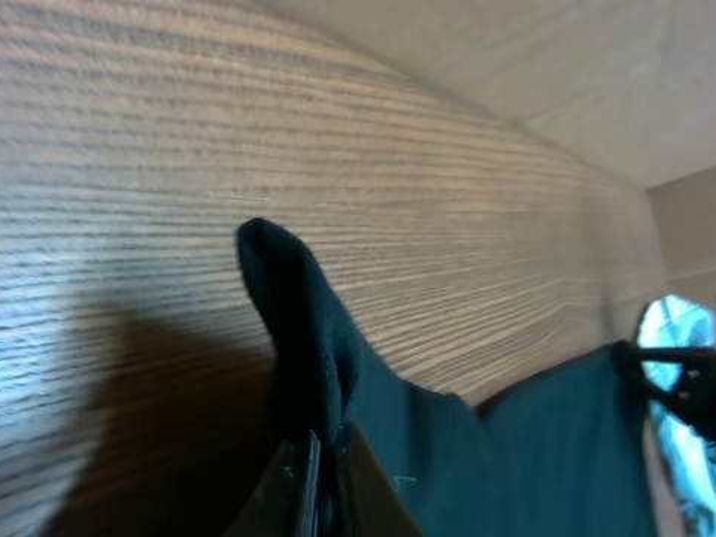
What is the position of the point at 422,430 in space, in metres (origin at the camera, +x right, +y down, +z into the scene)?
(0.029, 0.074, 0.224)

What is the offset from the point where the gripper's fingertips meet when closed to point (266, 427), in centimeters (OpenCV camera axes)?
(-2.3, 1.8, 6.2)

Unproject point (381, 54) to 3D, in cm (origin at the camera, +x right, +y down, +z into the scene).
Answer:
(1.2, -11.4, 25.8)

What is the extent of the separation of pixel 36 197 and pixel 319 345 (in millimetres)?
80

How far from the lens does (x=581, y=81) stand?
0.36 m

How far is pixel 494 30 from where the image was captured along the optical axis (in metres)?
0.26

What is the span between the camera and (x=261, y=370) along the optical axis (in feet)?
0.53

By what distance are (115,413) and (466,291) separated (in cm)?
20.8

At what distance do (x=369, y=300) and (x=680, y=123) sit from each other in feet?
1.65

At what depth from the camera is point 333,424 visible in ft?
0.29

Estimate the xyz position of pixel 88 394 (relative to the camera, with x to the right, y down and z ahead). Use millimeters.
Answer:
(-68, 32, 117)

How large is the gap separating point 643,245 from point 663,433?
311 mm

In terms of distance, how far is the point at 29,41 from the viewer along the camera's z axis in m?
0.12

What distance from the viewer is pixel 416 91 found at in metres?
0.29

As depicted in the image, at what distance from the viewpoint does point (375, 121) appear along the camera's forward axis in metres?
0.25

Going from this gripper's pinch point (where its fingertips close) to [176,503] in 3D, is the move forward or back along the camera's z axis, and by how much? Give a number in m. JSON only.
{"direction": "forward", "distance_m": 0.034}

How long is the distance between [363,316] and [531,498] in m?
0.18

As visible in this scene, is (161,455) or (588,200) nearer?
(161,455)

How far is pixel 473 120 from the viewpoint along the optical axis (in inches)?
13.59

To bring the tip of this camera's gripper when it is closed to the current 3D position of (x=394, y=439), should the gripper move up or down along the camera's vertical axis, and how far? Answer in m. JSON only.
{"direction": "down", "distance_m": 0.039}

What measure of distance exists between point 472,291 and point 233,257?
0.562ft

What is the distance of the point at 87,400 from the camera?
4.60 inches

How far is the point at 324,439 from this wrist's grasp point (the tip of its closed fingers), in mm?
12

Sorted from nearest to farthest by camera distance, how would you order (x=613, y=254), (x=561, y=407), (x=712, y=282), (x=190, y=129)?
(x=190, y=129) → (x=561, y=407) → (x=613, y=254) → (x=712, y=282)

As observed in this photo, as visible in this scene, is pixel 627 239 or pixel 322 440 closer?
pixel 322 440

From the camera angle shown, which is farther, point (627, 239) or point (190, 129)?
point (627, 239)

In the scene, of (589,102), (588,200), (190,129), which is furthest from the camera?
(588,200)
